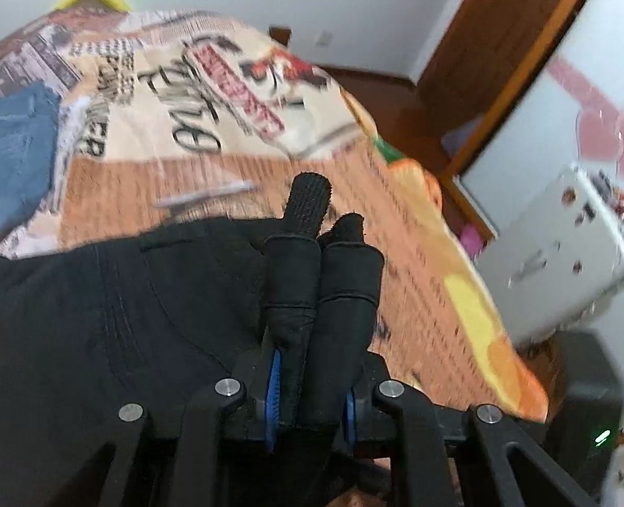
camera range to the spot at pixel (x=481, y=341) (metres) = 0.351
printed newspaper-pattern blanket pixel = (x=216, y=140)
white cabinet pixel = (x=565, y=244)
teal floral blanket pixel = not found
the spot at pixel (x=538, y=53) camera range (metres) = 0.783
